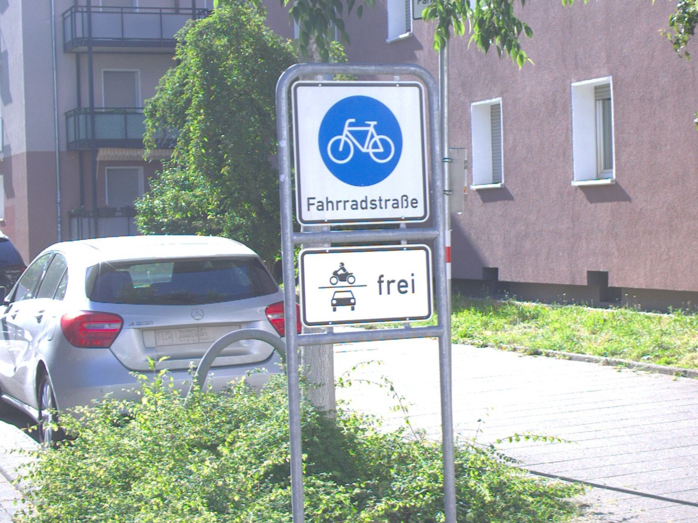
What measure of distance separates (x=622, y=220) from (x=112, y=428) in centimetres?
1318

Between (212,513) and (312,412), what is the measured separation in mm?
652

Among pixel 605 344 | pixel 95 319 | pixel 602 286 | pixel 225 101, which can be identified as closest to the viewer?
pixel 95 319

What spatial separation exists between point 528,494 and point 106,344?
130 inches

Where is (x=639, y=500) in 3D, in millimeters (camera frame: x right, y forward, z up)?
(1519, 7955, -1244)

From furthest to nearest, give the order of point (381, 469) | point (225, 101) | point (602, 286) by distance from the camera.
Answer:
point (225, 101) > point (602, 286) > point (381, 469)

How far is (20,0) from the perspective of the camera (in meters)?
46.2

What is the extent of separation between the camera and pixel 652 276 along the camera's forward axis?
64.6 ft

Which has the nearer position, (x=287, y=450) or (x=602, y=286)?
(x=287, y=450)

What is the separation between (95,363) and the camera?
9.45 metres

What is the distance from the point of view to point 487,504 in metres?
7.10

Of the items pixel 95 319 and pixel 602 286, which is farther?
pixel 602 286

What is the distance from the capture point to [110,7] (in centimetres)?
4402

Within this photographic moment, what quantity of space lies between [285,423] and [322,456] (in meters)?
0.60

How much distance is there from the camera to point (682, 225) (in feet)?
62.1

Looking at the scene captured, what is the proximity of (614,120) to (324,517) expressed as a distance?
50.3 ft

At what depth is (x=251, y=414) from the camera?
8.05m

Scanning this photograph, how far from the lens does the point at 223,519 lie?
6719 mm

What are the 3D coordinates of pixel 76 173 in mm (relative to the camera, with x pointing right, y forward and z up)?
(-7781, 43718, 2492)

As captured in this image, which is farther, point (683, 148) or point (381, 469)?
point (683, 148)

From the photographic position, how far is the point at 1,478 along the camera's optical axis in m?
9.60

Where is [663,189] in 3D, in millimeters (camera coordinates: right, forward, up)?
(4013, 19388, 907)

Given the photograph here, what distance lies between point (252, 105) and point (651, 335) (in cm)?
1149
